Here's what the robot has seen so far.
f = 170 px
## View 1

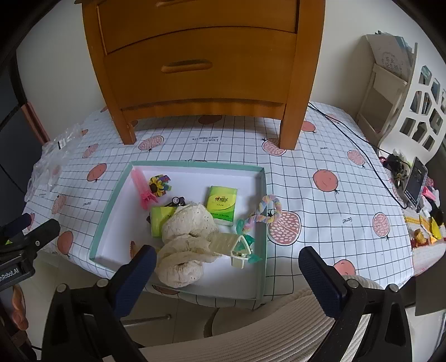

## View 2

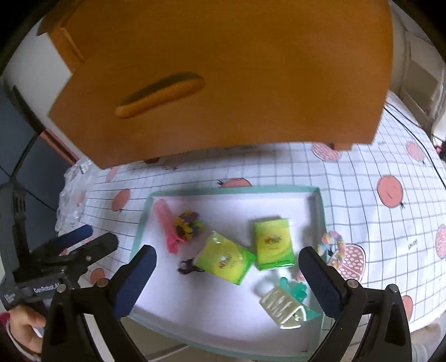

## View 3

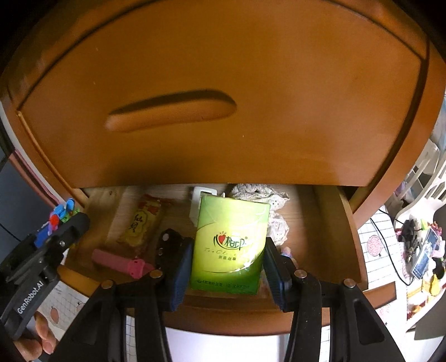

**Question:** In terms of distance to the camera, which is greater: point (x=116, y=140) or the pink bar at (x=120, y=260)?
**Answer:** The pink bar at (x=120, y=260)

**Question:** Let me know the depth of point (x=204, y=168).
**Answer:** Roughly 14.2 centimetres

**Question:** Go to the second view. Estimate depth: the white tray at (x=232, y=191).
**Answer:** Roughly 24.0 centimetres

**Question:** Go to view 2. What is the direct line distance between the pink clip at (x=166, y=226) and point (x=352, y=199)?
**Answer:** Roughly 28.7 centimetres

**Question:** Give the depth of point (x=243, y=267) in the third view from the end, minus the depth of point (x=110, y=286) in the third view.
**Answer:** 16.5 centimetres

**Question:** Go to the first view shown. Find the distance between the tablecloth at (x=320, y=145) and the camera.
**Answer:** Roughly 38.3 centimetres

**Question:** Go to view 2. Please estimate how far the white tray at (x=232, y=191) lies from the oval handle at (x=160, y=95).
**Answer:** Roughly 16.0 centimetres

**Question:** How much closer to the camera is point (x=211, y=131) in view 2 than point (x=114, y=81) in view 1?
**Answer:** 9.4 centimetres

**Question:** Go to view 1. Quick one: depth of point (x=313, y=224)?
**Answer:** Roughly 26.4 centimetres

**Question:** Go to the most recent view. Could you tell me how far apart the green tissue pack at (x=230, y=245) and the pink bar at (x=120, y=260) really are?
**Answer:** Roughly 16.4 centimetres

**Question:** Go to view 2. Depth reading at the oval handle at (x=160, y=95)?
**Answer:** Roughly 11.6 centimetres

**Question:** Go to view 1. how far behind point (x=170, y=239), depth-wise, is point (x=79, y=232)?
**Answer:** Roughly 3.3 centimetres

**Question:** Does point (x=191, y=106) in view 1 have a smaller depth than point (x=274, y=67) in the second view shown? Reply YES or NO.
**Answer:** NO

